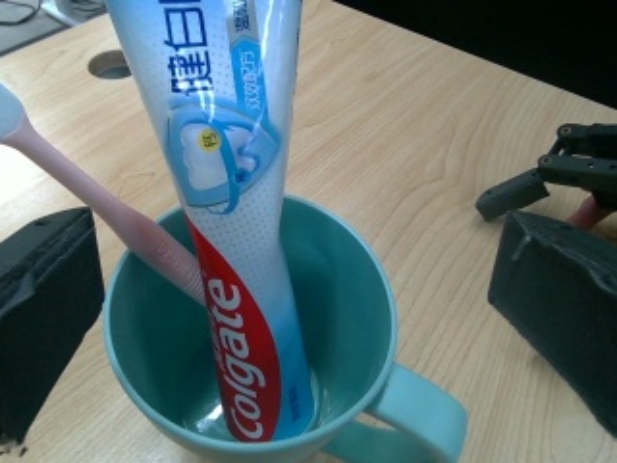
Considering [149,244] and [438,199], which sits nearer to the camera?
[149,244]

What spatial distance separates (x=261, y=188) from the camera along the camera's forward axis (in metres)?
0.110

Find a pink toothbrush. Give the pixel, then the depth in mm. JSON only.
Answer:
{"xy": [6, 116], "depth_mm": 90}

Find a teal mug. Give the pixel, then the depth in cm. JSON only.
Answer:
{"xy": [363, 290], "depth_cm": 14.8}

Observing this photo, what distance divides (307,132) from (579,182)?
0.182m

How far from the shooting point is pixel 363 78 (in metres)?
0.392

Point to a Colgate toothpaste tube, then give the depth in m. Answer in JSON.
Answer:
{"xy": [236, 193], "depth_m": 0.108}

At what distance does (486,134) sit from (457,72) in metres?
0.092

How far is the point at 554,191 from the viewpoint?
32.3cm

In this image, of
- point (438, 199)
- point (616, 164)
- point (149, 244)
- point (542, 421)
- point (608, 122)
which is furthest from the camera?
point (608, 122)

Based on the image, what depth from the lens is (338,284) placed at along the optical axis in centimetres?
16.1

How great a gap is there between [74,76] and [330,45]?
0.798 feet

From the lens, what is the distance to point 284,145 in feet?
0.368

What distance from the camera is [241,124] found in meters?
0.103

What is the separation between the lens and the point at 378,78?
15.53 inches

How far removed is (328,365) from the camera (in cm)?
17.8

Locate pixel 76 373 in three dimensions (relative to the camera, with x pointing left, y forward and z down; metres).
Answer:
(0.117, 0.199, 0.071)

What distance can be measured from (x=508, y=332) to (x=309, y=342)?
0.127 m

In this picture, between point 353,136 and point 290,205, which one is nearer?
point 290,205

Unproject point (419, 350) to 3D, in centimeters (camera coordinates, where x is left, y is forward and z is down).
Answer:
(-5.9, 23.2, 6.4)
